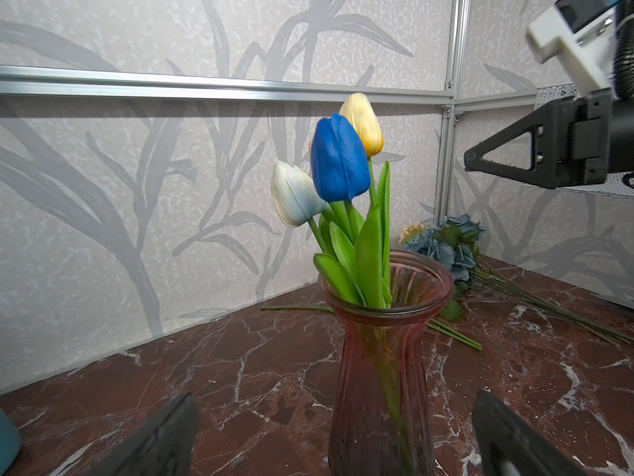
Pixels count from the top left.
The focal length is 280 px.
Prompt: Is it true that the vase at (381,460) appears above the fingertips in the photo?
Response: no

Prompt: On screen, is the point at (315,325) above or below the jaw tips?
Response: above

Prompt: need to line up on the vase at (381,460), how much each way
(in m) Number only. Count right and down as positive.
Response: +0.039, +0.160

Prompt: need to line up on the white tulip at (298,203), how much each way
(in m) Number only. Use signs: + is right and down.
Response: -0.024, -0.028

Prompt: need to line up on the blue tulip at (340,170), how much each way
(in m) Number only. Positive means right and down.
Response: +0.003, -0.058

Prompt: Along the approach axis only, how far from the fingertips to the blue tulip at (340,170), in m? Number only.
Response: 0.077

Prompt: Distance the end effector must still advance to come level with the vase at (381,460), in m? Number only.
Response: 0.067

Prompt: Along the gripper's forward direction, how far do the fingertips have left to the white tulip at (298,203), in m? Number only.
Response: 0.120

